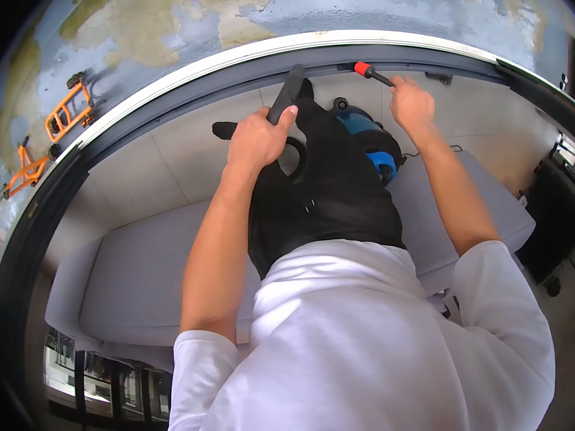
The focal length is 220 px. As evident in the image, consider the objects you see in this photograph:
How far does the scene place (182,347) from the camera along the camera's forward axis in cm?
22.1

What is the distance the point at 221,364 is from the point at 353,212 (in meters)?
0.348

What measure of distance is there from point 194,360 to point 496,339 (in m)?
0.319

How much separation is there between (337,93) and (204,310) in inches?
41.14

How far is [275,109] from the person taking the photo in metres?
0.343

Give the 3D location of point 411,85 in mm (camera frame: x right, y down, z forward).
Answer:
(221, -244, 307)

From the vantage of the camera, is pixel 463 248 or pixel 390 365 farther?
pixel 463 248

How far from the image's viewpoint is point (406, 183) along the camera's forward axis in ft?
2.771

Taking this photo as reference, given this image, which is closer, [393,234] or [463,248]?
[463,248]

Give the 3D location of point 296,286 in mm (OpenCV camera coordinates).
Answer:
(11, 93, 281)

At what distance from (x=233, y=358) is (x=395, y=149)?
34.92 inches

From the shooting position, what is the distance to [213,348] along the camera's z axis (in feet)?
0.723

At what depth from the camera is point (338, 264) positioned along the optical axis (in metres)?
0.280

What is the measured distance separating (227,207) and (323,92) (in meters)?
0.899

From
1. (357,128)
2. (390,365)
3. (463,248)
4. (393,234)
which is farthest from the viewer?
(357,128)

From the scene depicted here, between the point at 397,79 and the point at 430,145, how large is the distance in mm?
150

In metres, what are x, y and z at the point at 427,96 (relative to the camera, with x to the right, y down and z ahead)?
(0.252, -0.226, 0.303)

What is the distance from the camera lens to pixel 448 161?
27.9cm

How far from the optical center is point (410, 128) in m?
0.321

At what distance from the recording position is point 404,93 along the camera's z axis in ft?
1.034

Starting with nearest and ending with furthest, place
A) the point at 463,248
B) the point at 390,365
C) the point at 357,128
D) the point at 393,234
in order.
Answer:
the point at 390,365 < the point at 463,248 < the point at 393,234 < the point at 357,128

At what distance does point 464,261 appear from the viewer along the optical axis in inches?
8.51
